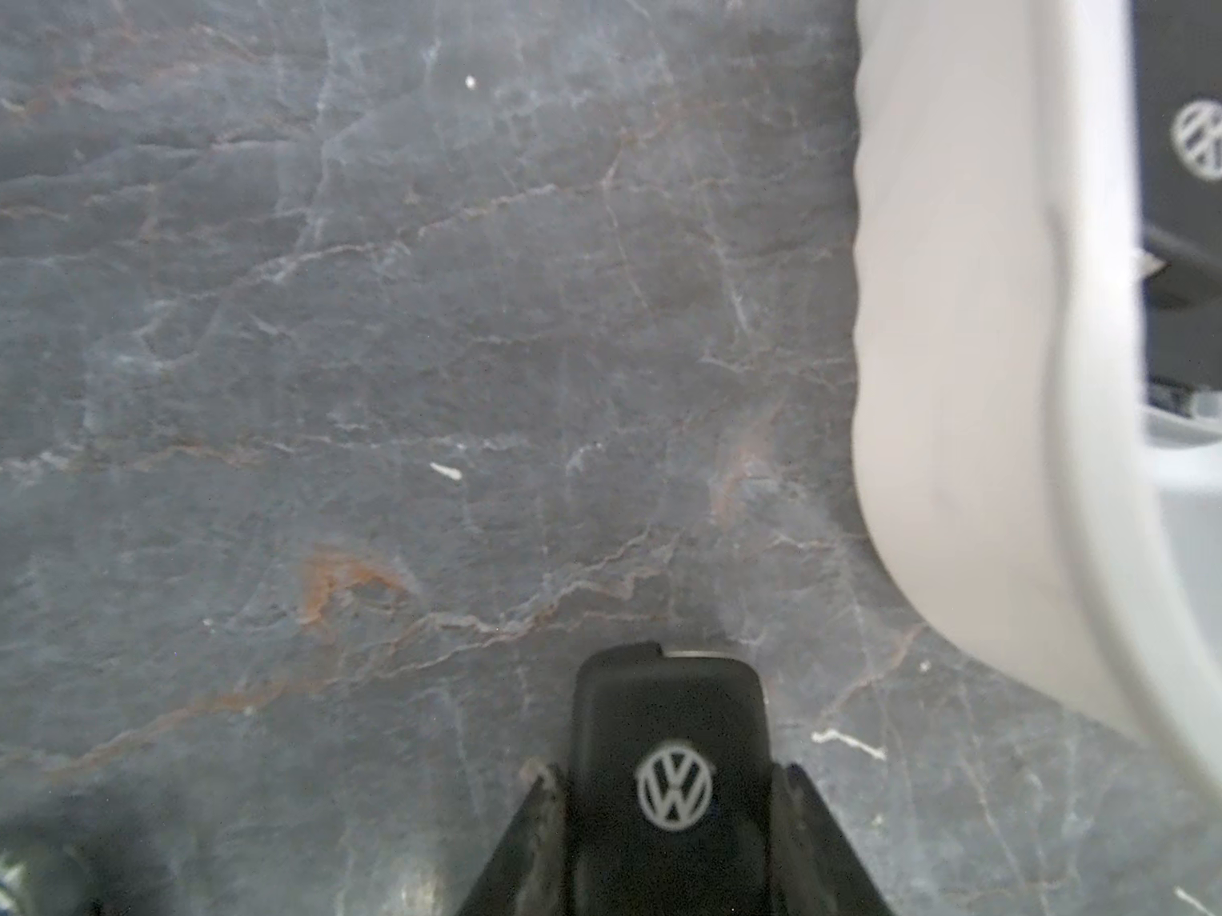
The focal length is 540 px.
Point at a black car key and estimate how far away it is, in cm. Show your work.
Position in the image: (670, 728)
Edge pixels: (568, 802), (768, 802)
Size in pixels = 768 − 568 = 200 px
Actual size ≈ 3.2 cm
Distance from the camera = focal length × actual size / size in pixels = 540 × 3.2 / 200 = 8.6 cm
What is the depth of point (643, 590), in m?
0.103
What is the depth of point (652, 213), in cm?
10.8
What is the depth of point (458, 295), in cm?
10.2
